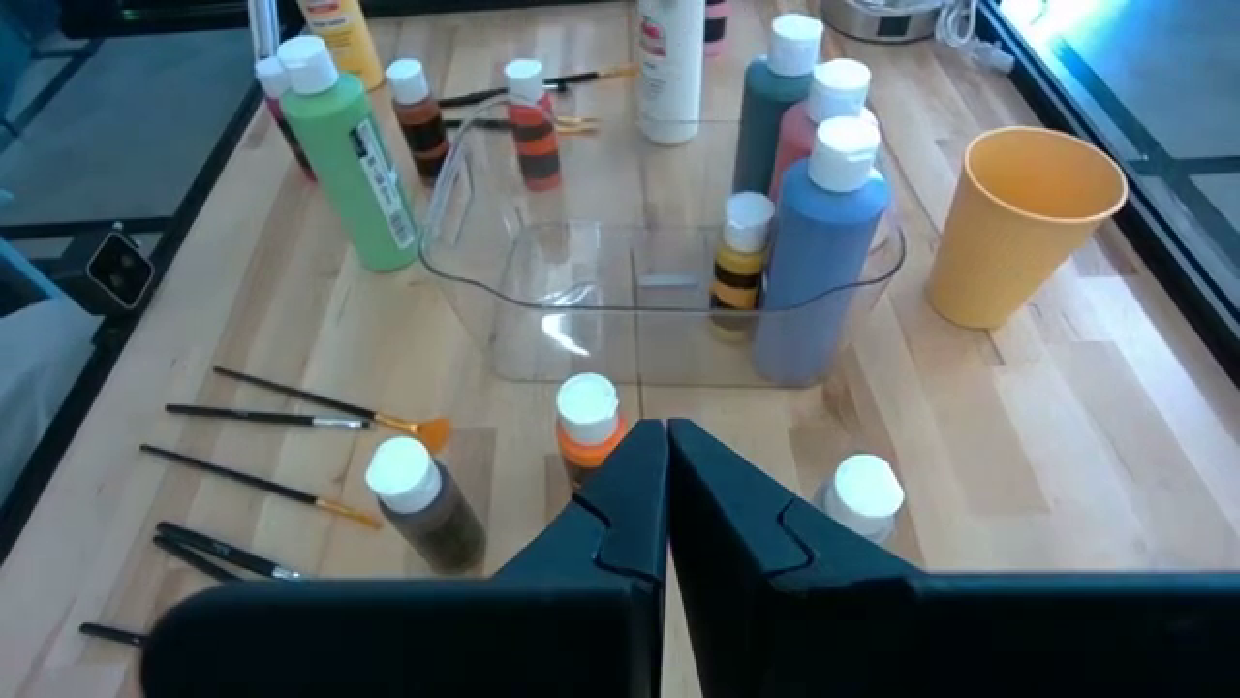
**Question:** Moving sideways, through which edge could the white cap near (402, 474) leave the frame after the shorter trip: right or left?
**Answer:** left

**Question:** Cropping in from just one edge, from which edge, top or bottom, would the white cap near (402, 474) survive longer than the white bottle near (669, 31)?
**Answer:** top

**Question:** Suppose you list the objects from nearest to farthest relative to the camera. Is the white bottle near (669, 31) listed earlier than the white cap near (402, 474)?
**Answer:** no

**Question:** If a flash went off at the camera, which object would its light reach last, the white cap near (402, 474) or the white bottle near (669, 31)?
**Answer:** the white bottle

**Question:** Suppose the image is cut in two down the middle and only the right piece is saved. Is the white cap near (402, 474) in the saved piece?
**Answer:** no

